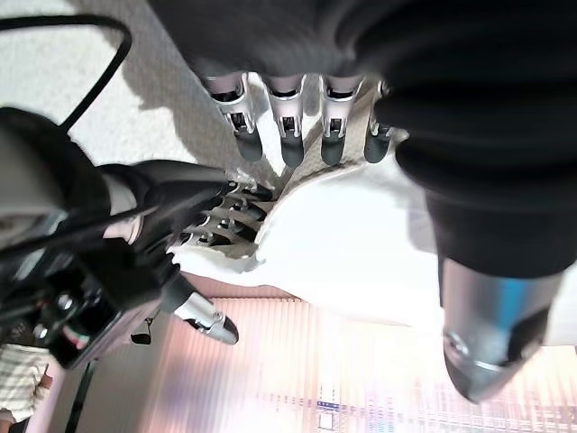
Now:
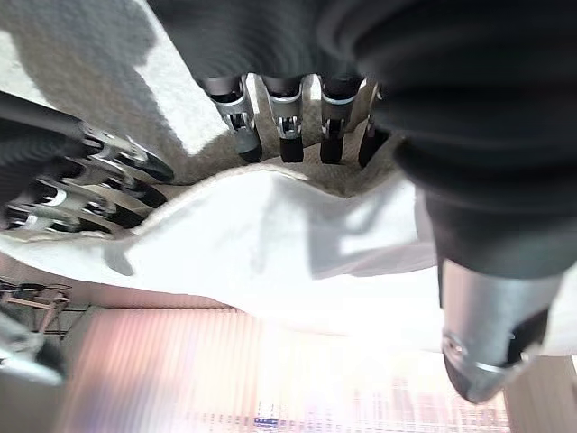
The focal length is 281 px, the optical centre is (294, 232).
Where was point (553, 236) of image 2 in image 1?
on the gripper
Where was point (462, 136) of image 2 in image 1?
on the gripper
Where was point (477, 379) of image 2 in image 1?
on the gripper
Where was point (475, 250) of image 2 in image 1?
on the gripper
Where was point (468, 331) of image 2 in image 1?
on the gripper
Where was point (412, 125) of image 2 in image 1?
on the gripper
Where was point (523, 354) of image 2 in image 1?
on the gripper
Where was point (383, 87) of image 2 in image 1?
on the gripper
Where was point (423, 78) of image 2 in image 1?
on the gripper
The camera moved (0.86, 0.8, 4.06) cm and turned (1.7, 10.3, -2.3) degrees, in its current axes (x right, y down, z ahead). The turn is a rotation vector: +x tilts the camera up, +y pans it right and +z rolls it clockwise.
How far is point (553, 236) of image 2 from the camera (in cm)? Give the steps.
In image 1: it moves with the camera, so can't triangulate
Estimated depth ≈ 5.9 cm
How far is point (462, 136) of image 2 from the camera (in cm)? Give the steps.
In image 1: it moves with the camera, so can't triangulate
Estimated depth ≈ 5.5 cm
